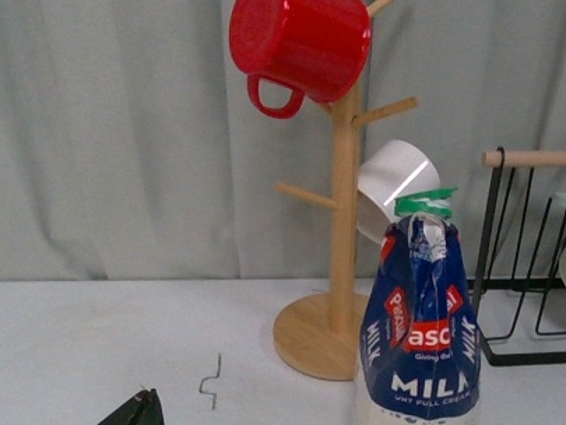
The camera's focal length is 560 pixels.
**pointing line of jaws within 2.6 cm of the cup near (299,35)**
No.

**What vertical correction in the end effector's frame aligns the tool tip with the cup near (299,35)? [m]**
0.028 up

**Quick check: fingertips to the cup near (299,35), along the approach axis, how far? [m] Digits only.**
0.291

